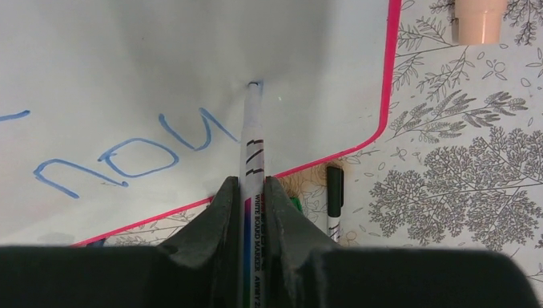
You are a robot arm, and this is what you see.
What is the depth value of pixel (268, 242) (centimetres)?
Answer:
9.6
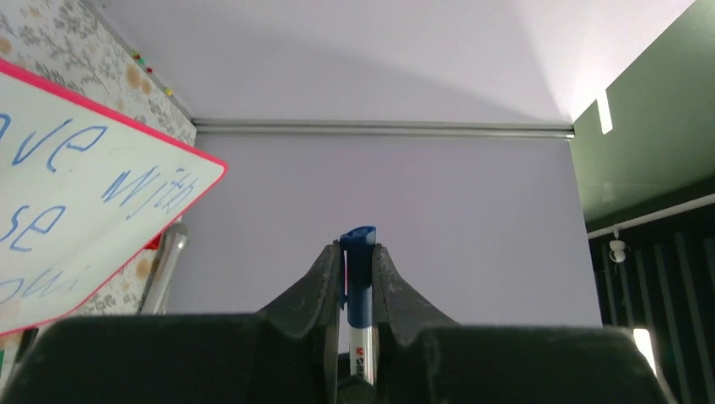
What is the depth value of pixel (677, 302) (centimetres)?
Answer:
222.7
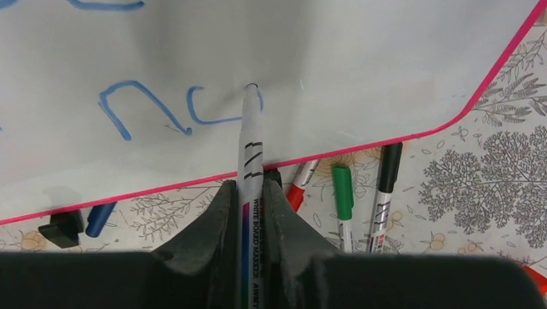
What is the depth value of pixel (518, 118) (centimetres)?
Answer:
28.4
